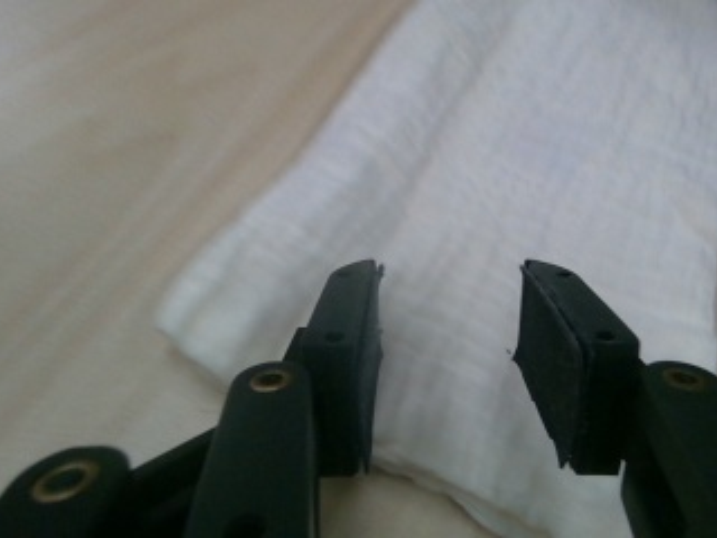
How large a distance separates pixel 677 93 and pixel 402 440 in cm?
21.3

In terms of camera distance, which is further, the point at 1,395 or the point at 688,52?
the point at 688,52

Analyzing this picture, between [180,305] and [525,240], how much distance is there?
0.110 meters

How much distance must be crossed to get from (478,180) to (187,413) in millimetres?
118

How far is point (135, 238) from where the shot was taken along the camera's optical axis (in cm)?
14.5

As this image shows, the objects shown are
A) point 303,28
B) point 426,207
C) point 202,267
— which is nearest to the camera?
point 202,267

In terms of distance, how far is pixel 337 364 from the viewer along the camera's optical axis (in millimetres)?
73

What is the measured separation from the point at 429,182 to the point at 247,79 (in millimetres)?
77

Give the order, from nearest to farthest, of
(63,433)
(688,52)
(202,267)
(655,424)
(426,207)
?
(655,424), (63,433), (202,267), (426,207), (688,52)

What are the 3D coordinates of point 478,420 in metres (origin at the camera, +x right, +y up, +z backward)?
(0.033, -0.042, -0.132)

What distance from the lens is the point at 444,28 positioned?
20.8 cm

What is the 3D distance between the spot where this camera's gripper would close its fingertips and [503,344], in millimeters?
43

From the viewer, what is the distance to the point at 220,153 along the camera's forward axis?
0.164 metres

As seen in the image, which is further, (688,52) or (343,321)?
(688,52)

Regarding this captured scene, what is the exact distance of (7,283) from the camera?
0.438ft

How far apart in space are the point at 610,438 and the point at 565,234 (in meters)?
0.105

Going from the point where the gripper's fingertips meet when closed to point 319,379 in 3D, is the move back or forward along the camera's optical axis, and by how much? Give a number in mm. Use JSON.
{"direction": "back", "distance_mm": 38}

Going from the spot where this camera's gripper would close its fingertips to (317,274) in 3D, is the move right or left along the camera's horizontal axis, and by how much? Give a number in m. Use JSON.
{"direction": "left", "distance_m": 0.032}

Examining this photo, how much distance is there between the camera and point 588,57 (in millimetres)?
219

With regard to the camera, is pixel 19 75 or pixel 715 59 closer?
pixel 19 75

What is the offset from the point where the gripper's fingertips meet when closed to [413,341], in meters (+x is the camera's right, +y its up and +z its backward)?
(-0.004, -0.014, -0.029)

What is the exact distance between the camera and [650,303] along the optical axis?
0.517 ft

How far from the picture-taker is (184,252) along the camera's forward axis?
14.5 cm

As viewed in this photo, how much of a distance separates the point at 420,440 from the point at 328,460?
0.059 m

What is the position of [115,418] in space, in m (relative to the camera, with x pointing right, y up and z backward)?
(-0.058, -0.036, -0.122)

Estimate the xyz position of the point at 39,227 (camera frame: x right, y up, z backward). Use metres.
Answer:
(-0.088, 0.011, -0.142)

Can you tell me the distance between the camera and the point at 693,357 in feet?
0.494
